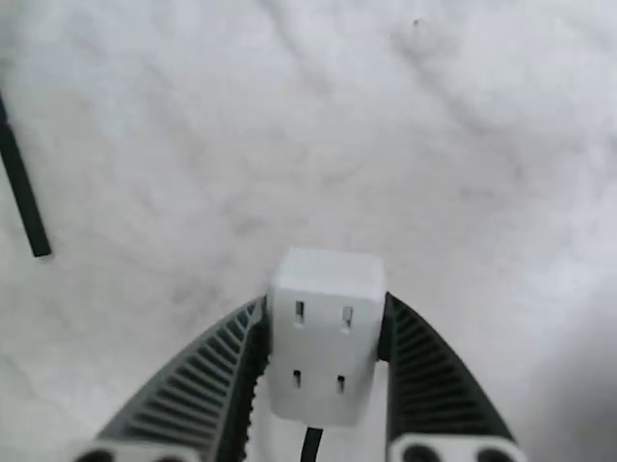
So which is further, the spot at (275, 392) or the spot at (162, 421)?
spot at (275, 392)
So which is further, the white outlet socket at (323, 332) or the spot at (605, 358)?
spot at (605, 358)
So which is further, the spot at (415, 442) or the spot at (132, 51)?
spot at (132, 51)
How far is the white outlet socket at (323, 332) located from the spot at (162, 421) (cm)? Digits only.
4
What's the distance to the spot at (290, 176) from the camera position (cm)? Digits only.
14
